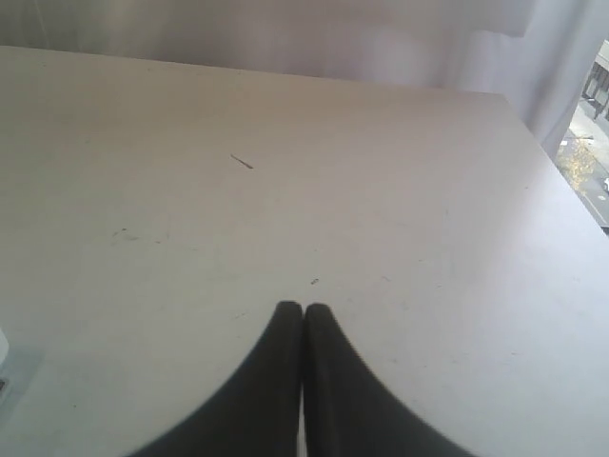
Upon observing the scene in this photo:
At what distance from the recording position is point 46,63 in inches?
25.83

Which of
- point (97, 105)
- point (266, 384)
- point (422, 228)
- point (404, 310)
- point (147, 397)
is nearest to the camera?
point (266, 384)

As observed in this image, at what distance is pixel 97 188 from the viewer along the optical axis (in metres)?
0.420

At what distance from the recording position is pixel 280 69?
693 mm

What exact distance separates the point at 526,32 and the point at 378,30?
19.8 cm

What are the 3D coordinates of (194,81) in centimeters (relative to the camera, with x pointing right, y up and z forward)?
(-14.6, 16.8, 63.0)

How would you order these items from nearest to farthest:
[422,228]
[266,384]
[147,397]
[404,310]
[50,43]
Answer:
[266,384], [147,397], [404,310], [422,228], [50,43]

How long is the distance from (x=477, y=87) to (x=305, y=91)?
10.21 inches

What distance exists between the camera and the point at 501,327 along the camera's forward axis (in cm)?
31.2

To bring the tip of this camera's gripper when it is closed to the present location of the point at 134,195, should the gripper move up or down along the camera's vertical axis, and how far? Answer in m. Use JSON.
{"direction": "up", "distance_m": 0.042}

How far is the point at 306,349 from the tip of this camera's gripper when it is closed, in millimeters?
27

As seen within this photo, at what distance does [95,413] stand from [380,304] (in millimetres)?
183

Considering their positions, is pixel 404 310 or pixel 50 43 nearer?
pixel 404 310

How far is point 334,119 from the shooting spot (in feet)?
1.822

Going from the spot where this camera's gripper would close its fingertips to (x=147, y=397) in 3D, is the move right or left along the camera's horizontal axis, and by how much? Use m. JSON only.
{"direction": "left", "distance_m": 0.085}

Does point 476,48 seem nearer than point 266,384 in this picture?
No

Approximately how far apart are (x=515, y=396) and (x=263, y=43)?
55.7 centimetres

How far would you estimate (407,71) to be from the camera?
26.81 inches

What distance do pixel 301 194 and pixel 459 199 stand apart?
0.475 ft

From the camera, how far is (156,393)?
10.34 inches

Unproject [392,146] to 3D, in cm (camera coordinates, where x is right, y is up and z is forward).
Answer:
(9.7, 6.6, 51.0)

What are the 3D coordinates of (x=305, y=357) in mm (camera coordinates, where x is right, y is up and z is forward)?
(0, -30, 93)

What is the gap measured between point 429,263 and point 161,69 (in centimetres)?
47.9

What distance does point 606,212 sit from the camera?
156.4 centimetres

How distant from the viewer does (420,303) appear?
0.325m

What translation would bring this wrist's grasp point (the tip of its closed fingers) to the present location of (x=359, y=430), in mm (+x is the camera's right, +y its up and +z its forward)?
(8, 1, -56)

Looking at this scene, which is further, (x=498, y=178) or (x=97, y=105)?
(x=97, y=105)
